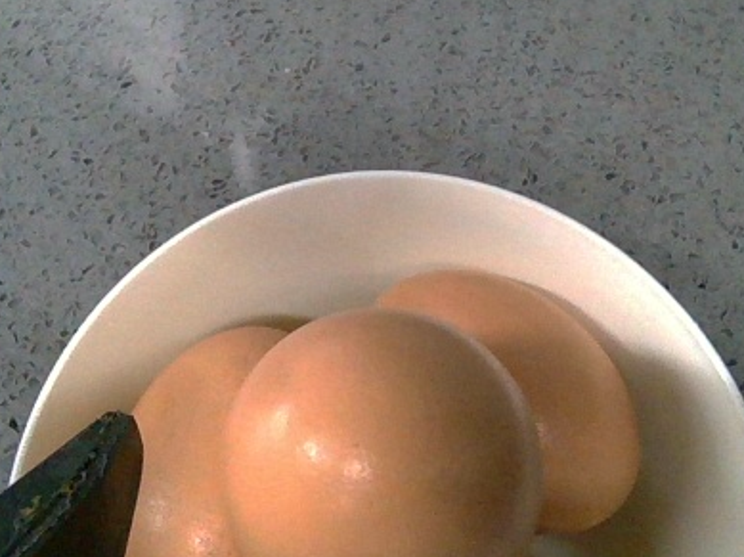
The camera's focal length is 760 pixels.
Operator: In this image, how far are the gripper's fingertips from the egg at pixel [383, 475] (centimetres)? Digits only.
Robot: 1.3
